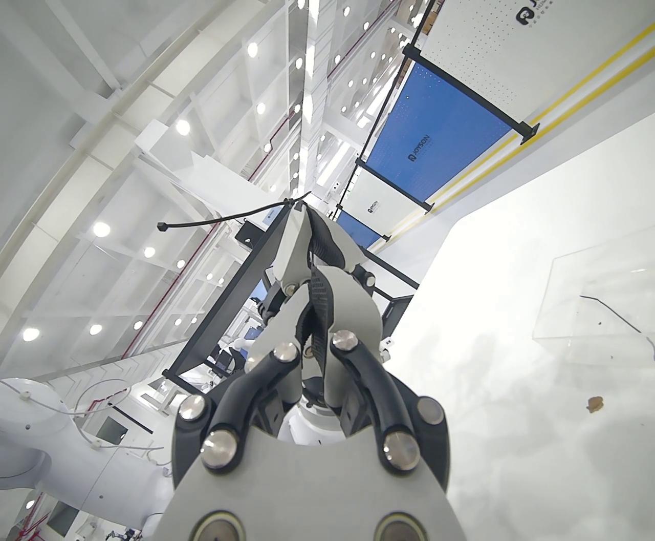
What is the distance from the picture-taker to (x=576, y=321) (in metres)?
0.224

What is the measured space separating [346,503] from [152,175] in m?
3.654

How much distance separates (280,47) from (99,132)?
2680 millimetres

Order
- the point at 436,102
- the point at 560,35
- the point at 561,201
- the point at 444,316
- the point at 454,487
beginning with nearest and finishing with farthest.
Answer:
the point at 454,487 → the point at 561,201 → the point at 444,316 → the point at 560,35 → the point at 436,102

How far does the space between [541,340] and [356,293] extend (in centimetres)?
27.1

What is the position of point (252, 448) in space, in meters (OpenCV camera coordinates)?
(-0.017, 0.043, 0.057)

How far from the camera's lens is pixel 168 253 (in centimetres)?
398.3

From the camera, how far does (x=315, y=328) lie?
0.108 m

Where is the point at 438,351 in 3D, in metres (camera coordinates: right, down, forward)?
(0.186, 0.139, 0.399)

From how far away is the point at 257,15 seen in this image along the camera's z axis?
2.510m

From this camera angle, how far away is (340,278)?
0.344 ft

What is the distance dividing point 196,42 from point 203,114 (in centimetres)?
78.7

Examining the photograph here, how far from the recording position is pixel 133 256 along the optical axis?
339.4 cm

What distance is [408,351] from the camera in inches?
18.98

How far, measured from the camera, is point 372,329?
90 millimetres

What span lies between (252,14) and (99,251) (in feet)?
10.546

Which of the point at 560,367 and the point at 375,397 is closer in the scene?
the point at 375,397

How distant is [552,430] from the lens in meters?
0.190

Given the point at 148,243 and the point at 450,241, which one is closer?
the point at 450,241

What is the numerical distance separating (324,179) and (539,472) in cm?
536.4

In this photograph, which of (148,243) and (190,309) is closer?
(148,243)

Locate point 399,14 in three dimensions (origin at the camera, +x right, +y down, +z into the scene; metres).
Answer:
(1.518, -4.977, 4.518)

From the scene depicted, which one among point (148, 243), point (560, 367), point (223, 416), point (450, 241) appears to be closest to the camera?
point (223, 416)
